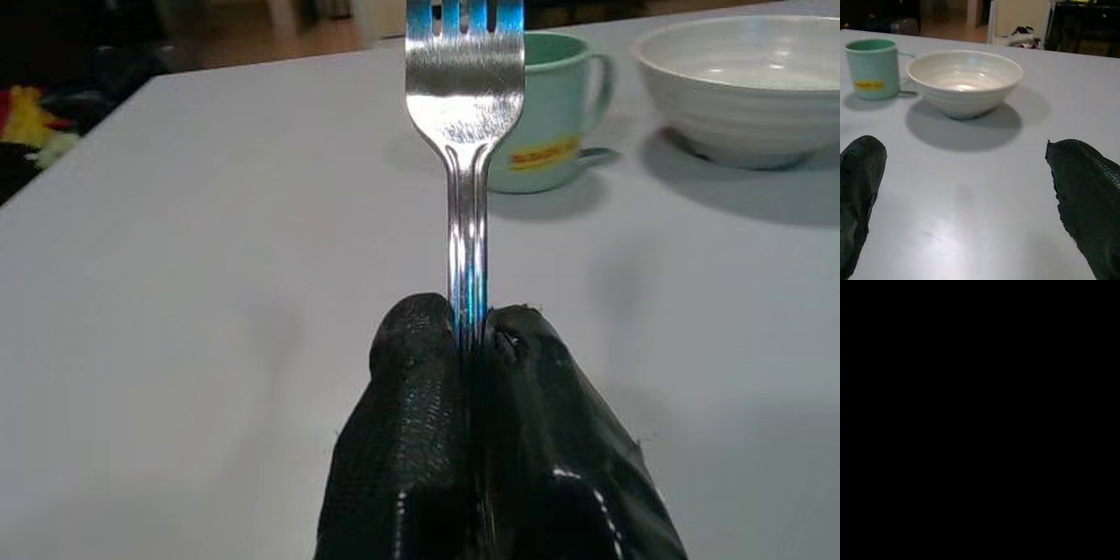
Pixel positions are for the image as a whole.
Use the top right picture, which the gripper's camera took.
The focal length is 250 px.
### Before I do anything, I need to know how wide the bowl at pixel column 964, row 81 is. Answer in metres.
0.133m

